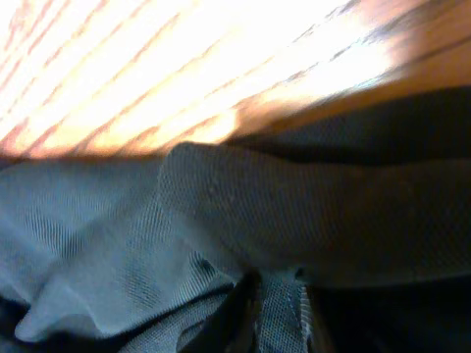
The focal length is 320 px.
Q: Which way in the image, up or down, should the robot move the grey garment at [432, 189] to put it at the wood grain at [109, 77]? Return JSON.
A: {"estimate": "up"}
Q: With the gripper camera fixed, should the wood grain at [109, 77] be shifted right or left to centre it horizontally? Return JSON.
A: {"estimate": "right"}
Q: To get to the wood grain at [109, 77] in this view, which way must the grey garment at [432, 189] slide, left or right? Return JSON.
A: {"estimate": "left"}
